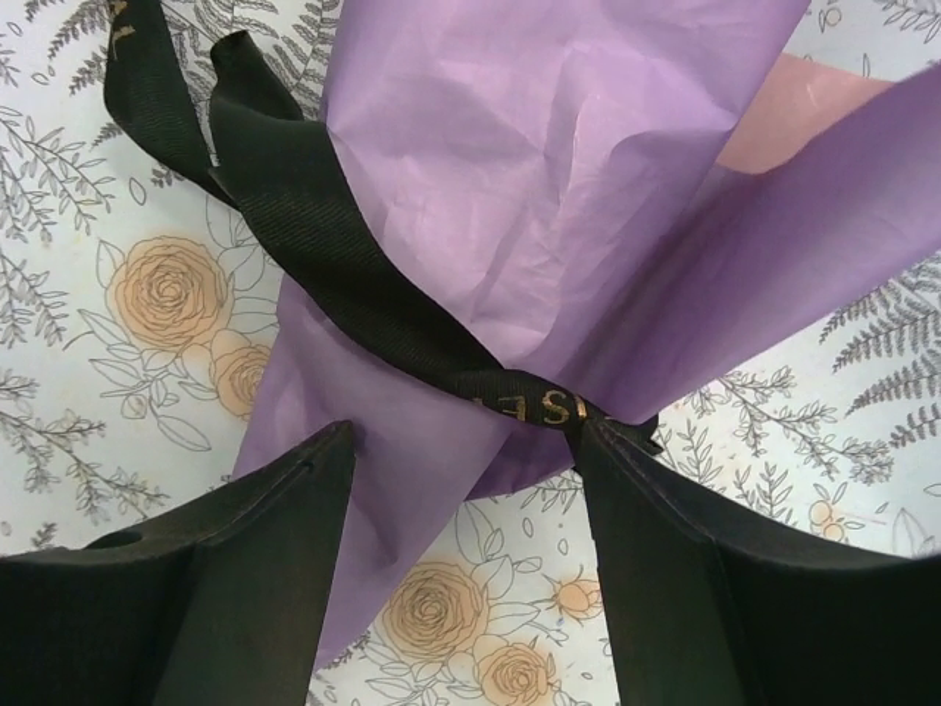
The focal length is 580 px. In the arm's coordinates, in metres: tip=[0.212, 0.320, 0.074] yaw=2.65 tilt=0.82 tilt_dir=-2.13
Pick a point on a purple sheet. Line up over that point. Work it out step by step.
Purple sheet: at (531, 143)
Where the gripper would land: (464, 431)
Gap right in the picture ≈ 0.015 m
Gap up in the picture ≈ 0.072 m
Picture right, in the arm's axes = (cos(yaw), sin(yaw)) = (cos(2.65), sin(2.65)) = (-0.882, 0.472)
Picture up, in the arm's axes = (-sin(yaw), cos(yaw)) = (-0.472, -0.882)
Move = gap right × picture right + gap up × picture up = 0.015 × (-0.882, 0.472) + 0.072 × (-0.472, -0.882) = (-0.047, -0.056) m
Goal = tip + move = (0.212, 0.320) + (-0.047, -0.056) = (0.165, 0.264) m
Length of the move = √((-0.047)² + (-0.056)²) = 0.073 m
Lined up already (within 0.02 m)? 0.073 ≥ 0.02, so no
